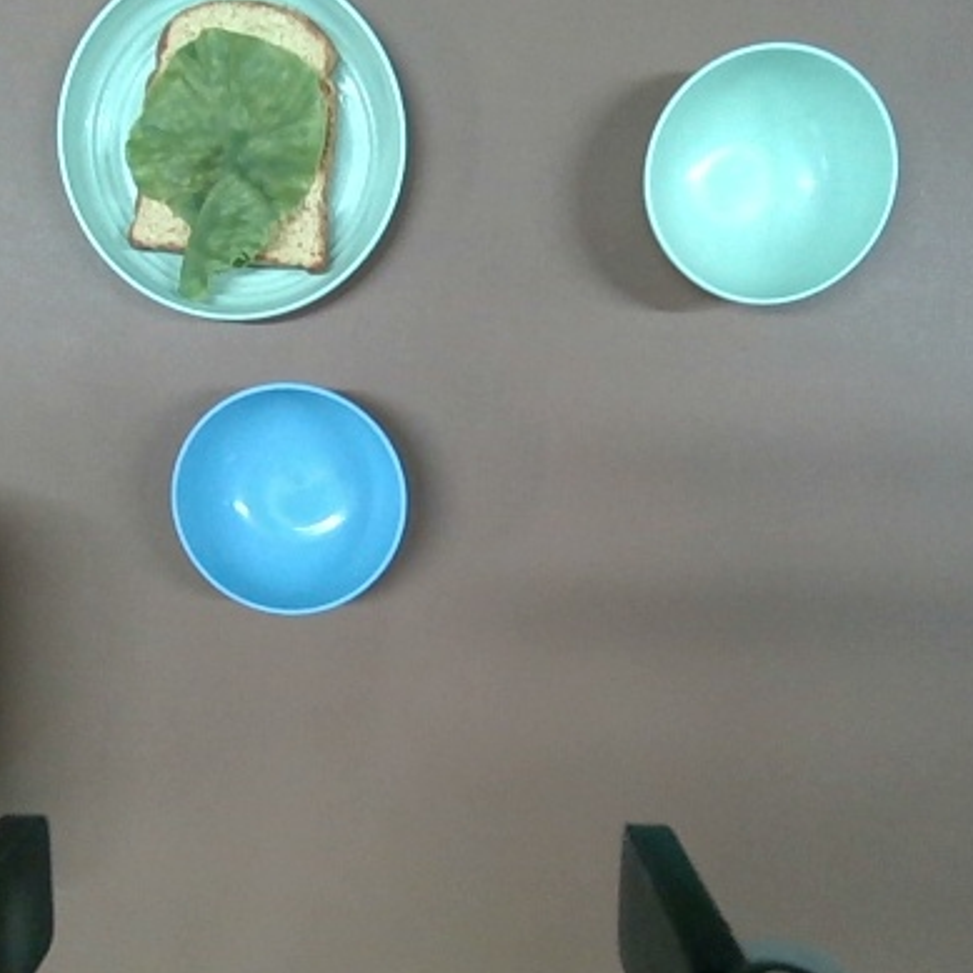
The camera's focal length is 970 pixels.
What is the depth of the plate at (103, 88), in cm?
55.7
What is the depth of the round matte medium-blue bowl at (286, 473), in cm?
56.5
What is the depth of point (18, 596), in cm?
62.8
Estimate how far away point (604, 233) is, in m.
0.576
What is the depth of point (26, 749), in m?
0.648
